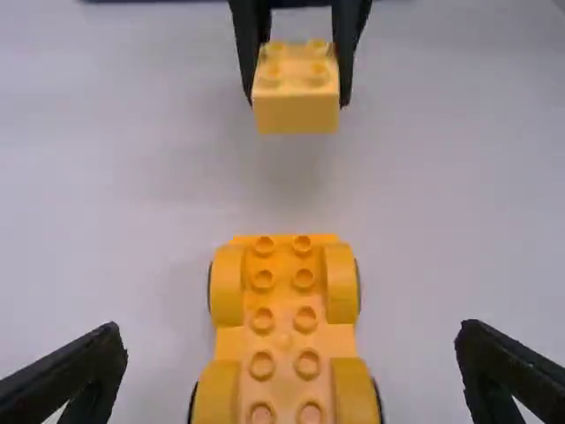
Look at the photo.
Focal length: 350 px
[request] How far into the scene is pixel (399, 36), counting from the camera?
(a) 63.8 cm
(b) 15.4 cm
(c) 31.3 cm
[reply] (c)
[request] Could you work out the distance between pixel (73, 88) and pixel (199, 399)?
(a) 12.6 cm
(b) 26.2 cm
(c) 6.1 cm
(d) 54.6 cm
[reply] (b)
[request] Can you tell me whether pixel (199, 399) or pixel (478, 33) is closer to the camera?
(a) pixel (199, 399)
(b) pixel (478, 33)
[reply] (a)
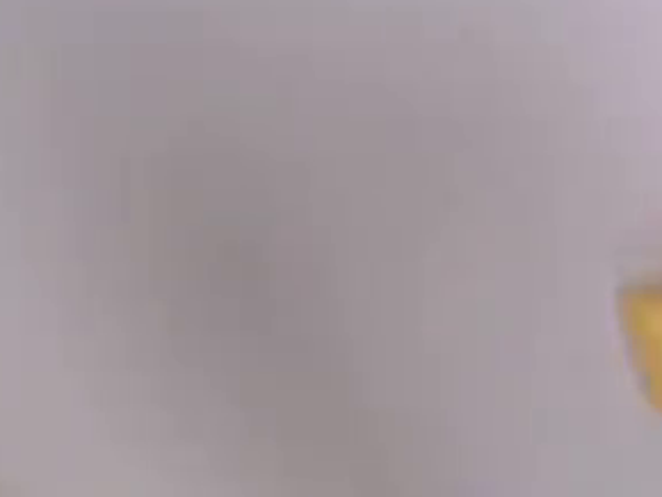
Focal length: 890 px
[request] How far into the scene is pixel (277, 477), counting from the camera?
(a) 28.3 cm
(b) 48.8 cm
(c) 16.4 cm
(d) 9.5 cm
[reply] (a)
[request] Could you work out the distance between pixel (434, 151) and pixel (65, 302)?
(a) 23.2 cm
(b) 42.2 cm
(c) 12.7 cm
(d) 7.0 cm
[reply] (c)
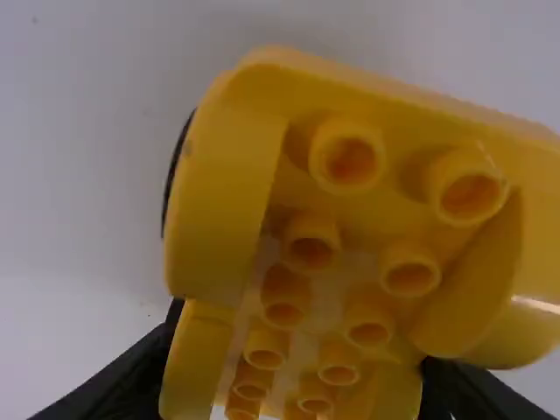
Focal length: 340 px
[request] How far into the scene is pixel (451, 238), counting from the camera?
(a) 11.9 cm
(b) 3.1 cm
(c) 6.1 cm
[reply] (c)
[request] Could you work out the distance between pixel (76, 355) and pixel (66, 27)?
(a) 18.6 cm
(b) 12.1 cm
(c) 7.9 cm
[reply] (b)
